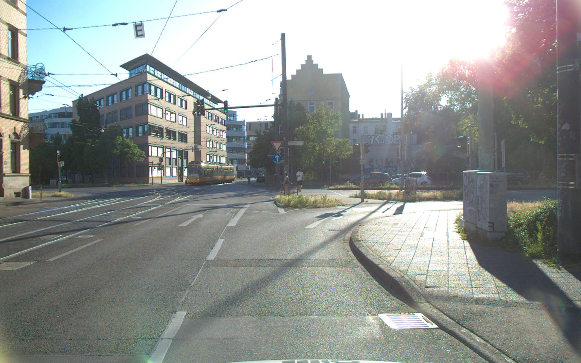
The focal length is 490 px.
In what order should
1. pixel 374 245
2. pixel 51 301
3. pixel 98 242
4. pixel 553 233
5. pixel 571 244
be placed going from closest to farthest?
pixel 51 301, pixel 571 244, pixel 553 233, pixel 374 245, pixel 98 242

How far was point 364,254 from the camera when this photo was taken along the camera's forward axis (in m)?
9.43

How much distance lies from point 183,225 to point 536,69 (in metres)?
13.2

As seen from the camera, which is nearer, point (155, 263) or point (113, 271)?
point (113, 271)

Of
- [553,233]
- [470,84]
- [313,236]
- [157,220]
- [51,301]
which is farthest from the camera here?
[470,84]

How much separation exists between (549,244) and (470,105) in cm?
7244

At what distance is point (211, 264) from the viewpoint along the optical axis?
8556mm

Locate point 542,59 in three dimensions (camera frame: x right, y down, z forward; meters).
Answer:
(9.37, -4.32, 18.55)

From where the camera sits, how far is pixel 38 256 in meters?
9.17

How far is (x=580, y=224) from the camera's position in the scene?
287 inches

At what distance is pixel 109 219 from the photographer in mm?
17031

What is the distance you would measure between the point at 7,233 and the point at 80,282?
7.90 metres

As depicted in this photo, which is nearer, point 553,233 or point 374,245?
point 553,233

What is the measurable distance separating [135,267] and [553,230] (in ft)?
23.3

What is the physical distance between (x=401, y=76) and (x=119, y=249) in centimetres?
3409

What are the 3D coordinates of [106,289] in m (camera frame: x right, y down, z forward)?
(-2.55, 1.43, 6.59)

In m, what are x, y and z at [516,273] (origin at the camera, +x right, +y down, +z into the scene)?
(3.11, 1.27, 6.88)

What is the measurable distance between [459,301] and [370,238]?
5395 mm

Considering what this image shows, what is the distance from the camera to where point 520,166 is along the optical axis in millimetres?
52885

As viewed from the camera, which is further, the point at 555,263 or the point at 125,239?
the point at 125,239

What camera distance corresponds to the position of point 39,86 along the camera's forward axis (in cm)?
3401

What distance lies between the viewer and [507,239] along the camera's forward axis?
929 centimetres

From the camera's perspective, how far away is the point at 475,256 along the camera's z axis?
27.1 feet
